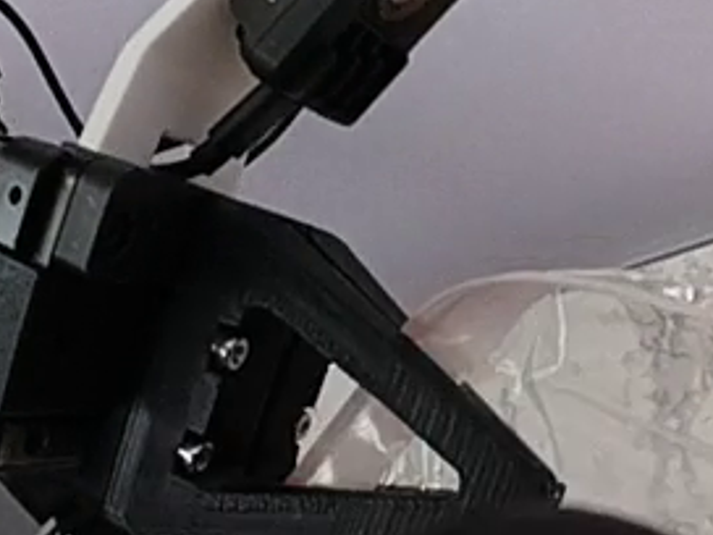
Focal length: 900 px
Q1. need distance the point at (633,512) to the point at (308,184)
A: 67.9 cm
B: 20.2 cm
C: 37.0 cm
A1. C

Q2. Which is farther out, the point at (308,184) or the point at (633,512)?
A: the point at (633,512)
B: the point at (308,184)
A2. B

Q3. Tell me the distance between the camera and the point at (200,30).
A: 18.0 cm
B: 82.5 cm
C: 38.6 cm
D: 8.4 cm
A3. A

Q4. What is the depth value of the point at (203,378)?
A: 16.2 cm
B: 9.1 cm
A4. A

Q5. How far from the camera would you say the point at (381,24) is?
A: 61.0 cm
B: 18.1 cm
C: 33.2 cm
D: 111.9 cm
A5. B

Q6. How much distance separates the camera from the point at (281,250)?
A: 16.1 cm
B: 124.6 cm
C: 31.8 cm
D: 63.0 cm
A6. A

